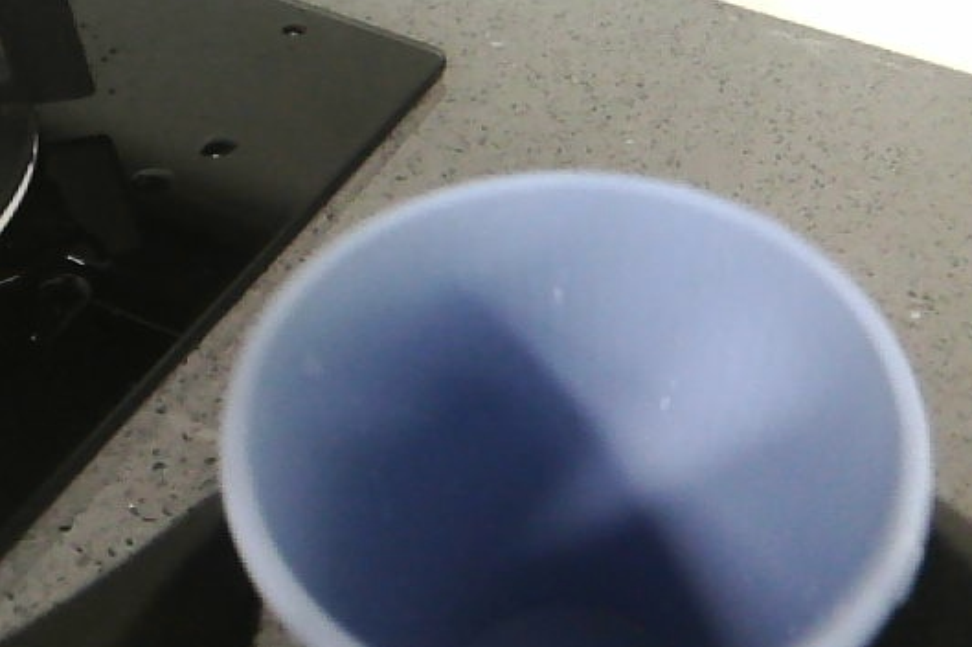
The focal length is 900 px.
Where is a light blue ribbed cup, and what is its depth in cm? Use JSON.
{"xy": [579, 469], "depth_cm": 15.1}
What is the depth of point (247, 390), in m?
0.097
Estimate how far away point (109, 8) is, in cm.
33.2
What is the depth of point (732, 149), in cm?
32.8
